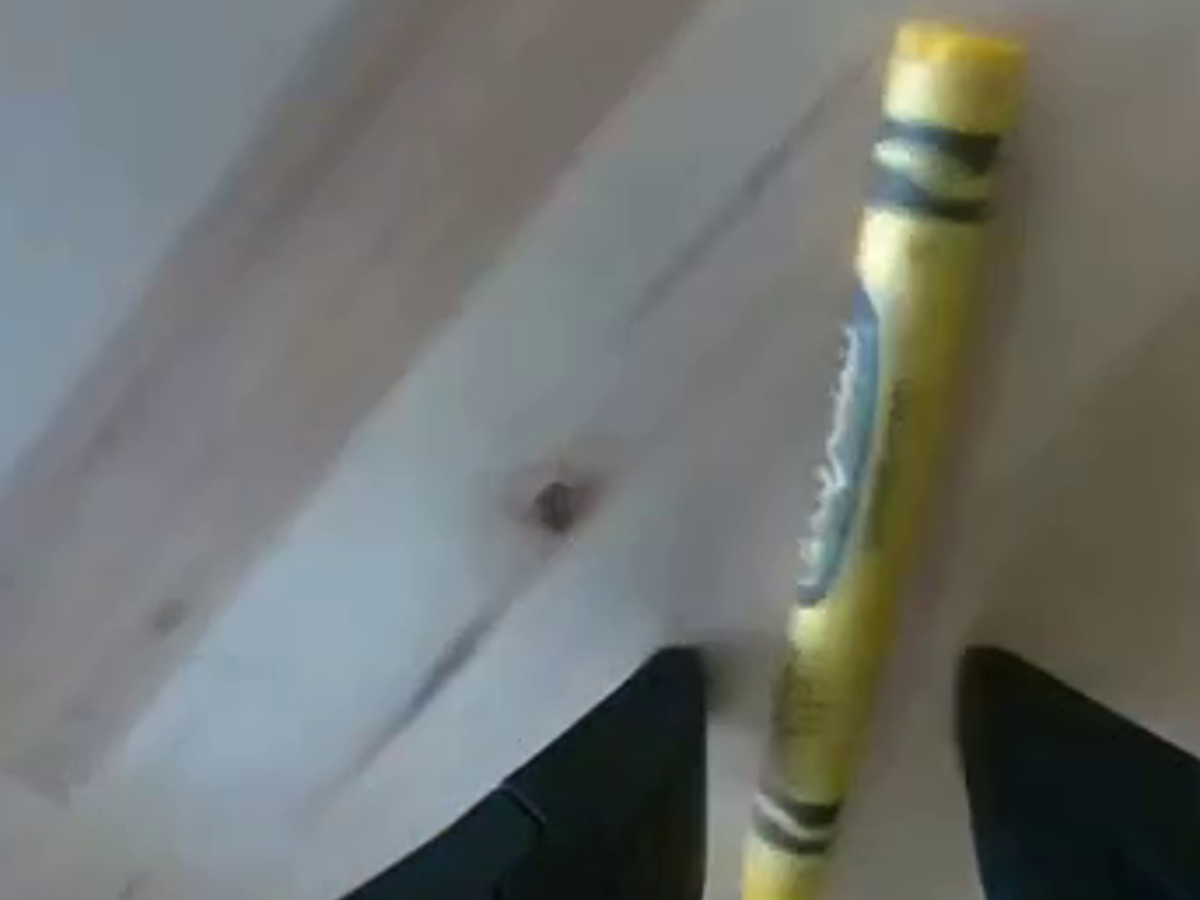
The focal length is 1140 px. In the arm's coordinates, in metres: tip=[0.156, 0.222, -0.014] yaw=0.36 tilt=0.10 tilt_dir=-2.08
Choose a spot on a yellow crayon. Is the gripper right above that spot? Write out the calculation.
Yellow crayon: pixel (855, 471)
Spot straight below the gripper: (853, 708)
Offset right in the picture ~ -0.001 m
Offset up in the picture ~ 0.027 m
Picture right, in the arm's axes = (cos(yaw), sin(yaw)) = (cos(0.36), sin(0.36)) = (0.936, 0.352)
Picture up, in the arm's axes = (-sin(yaw), cos(yaw)) = (-0.352, 0.936)
Move = offset right * picture right + offset up * picture up = -0.001 * (0.936, 0.352) + 0.027 * (-0.352, 0.936) = (-0.010, 0.025) m
Target = tip + move = (0.156, 0.222) + (-0.010, 0.025) = (0.146, 0.247) m
Length of the move = sqrt((-0.010)**2 + 0.025**2) = 0.027 m
Lined up (within 0.02 m)? 0.027 >= 0.02, so no
